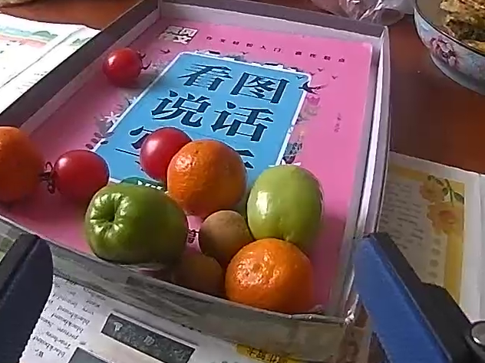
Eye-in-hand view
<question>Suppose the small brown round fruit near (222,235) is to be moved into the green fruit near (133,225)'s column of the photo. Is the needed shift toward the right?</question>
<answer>no</answer>
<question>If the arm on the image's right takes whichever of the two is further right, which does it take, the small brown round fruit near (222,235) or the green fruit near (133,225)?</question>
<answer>the small brown round fruit</answer>
